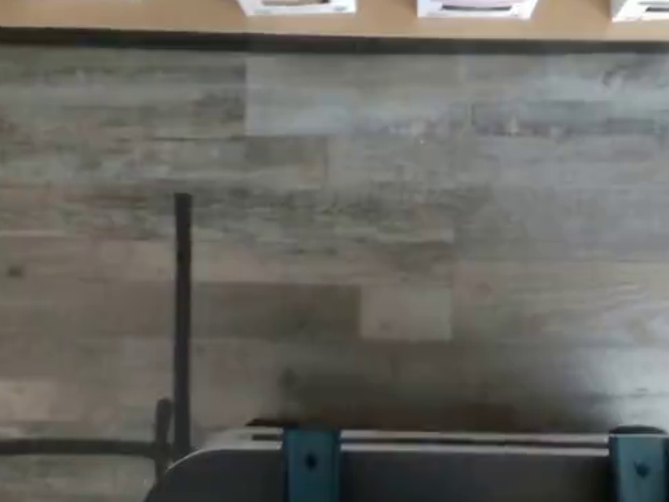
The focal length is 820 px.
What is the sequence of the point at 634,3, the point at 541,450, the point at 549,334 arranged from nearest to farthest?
the point at 541,450
the point at 634,3
the point at 549,334

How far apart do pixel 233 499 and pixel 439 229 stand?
431mm

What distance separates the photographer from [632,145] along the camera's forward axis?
92.9cm

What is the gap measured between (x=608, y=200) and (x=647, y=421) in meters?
0.251

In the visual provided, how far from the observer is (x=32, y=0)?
0.924 metres

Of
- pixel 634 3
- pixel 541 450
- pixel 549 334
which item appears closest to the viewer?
pixel 541 450

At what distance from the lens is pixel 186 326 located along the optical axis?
964 millimetres

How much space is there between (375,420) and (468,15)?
45.6cm

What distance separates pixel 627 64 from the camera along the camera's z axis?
93.5 cm

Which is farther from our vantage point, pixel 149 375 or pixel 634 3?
pixel 149 375

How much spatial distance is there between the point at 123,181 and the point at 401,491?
53.9 centimetres

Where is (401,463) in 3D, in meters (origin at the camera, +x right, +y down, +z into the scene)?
(0.050, 0.158, 0.615)

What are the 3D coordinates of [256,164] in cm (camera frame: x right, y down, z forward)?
(-9.1, -10.1, 96.7)

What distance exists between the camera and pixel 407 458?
0.614 metres

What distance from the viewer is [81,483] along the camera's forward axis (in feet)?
3.169

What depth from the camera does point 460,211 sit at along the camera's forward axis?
94.1cm

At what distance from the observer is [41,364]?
977 millimetres

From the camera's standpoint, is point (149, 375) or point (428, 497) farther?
point (149, 375)

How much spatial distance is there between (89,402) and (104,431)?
3.8cm

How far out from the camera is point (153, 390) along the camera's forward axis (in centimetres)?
96.4

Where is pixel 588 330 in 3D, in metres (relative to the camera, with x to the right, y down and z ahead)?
(0.287, 0.089, 0.920)

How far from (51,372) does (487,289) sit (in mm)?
515

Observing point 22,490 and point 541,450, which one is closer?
point 541,450
